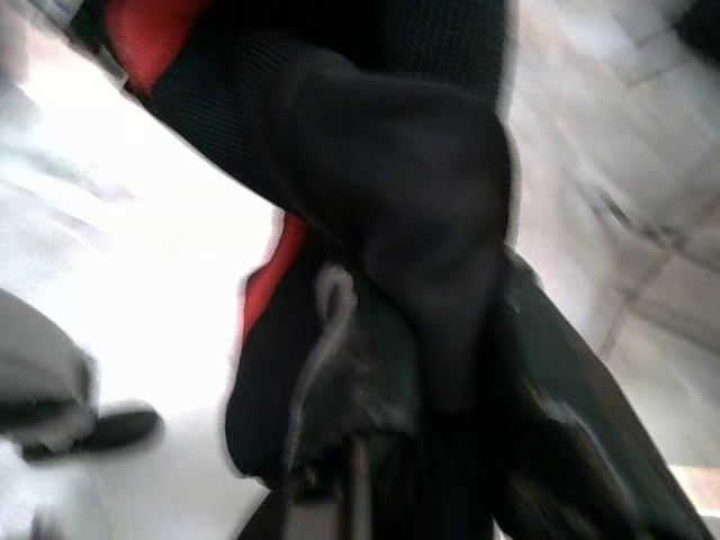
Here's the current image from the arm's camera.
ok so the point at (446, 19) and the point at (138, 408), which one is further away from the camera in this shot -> The point at (138, 408) is the farther one.
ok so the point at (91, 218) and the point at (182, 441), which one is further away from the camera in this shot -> The point at (91, 218) is the farther one.
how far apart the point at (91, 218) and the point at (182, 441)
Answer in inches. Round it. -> approx 19 inches
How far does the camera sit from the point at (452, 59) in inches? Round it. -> Somewhere near 3 inches.
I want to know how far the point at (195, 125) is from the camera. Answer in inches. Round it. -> Roughly 4 inches.
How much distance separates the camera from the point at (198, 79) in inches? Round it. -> About 4 inches.
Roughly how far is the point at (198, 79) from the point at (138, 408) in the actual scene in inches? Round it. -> Just about 32 inches.
